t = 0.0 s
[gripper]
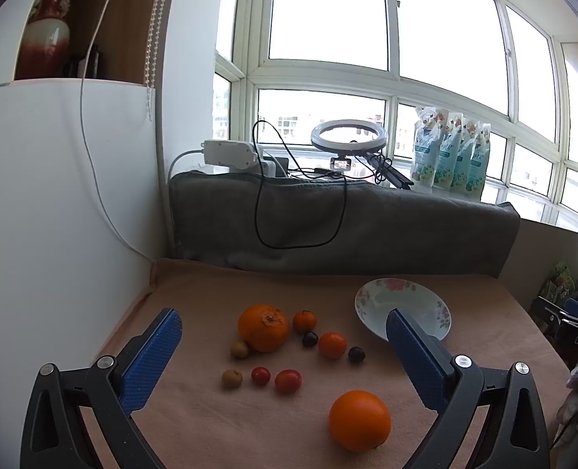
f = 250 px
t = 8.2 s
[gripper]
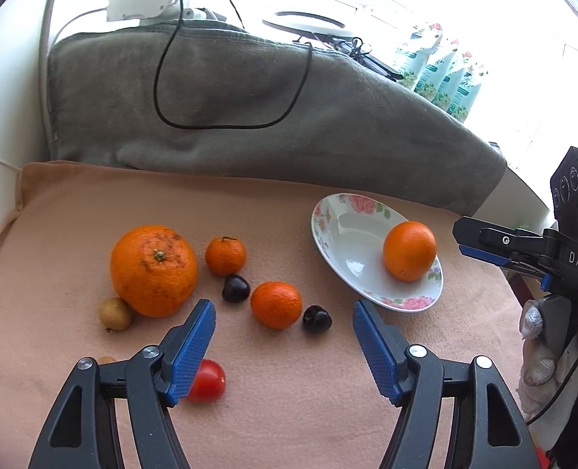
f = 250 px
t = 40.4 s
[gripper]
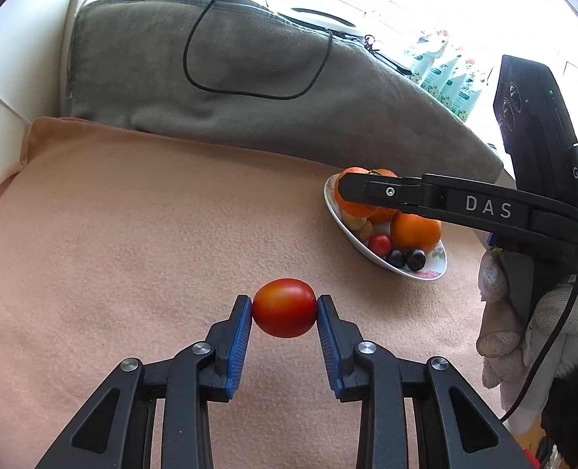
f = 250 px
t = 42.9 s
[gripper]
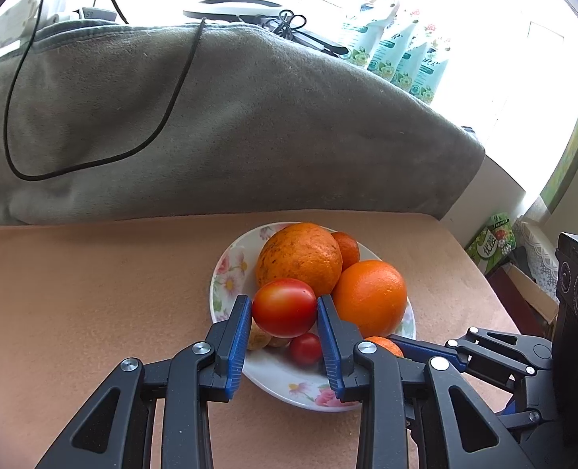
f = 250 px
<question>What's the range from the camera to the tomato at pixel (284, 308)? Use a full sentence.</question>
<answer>The distance between the lens and the tomato at pixel (284, 308) is 11.0 centimetres.</answer>
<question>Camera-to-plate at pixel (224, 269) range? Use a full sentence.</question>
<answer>From the lens, the plate at pixel (224, 269) is about 18.2 centimetres away.</answer>
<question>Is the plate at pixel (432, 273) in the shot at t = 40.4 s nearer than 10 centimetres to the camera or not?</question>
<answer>No.</answer>
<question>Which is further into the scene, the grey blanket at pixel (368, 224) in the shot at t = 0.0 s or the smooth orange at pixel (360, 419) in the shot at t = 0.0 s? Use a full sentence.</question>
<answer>As for the grey blanket at pixel (368, 224) in the shot at t = 0.0 s and the smooth orange at pixel (360, 419) in the shot at t = 0.0 s, the farther away is the grey blanket.</answer>
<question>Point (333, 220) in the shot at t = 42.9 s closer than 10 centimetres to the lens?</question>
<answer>No.</answer>
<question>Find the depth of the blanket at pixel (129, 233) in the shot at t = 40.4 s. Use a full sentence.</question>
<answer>Judging by eye, the blanket at pixel (129, 233) in the shot at t = 40.4 s is 16.8 centimetres from the camera.</answer>
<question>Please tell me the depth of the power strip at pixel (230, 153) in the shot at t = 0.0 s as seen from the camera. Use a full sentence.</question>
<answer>From the lens, the power strip at pixel (230, 153) in the shot at t = 0.0 s is about 43.5 centimetres away.</answer>
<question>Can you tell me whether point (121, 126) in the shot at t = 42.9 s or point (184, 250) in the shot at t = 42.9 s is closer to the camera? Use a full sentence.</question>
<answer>Point (121, 126) in the shot at t = 42.9 s and point (184, 250) in the shot at t = 42.9 s differ in depth, and the closer of them is point (121, 126) in the shot at t = 42.9 s.</answer>
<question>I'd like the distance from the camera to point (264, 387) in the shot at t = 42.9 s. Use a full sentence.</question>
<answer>In camera coordinates, point (264, 387) in the shot at t = 42.9 s has a depth of 12.2 centimetres.</answer>
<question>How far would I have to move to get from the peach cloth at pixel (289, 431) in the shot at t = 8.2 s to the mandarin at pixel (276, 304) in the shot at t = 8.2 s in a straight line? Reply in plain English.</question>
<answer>Straight-line distance, the peach cloth at pixel (289, 431) in the shot at t = 8.2 s to the mandarin at pixel (276, 304) in the shot at t = 8.2 s: 9.7 centimetres.</answer>
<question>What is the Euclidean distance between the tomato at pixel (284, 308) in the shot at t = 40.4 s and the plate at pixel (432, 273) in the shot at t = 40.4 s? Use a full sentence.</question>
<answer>The 3D distance between the tomato at pixel (284, 308) in the shot at t = 40.4 s and the plate at pixel (432, 273) in the shot at t = 40.4 s comes to 20.0 centimetres.</answer>
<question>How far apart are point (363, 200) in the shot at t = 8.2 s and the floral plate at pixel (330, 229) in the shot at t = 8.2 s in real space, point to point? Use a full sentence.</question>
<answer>From point (363, 200) in the shot at t = 8.2 s to the floral plate at pixel (330, 229) in the shot at t = 8.2 s it is 8.3 centimetres.</answer>
